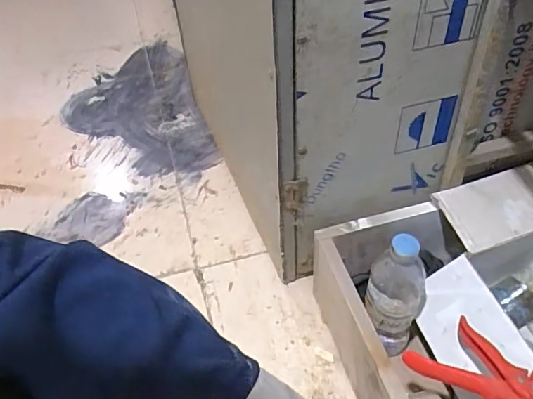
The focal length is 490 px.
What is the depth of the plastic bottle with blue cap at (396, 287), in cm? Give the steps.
Endpoints: (397, 234), (393, 356)
Actual size ≈ 15.2 cm
Size in pixels = sqrt((397 - 393)^2 + (356 - 234)^2) = 122 px
Distance = focal length * actual size / size in pixels = 490 * 15.2 / 122 = 61.0 cm
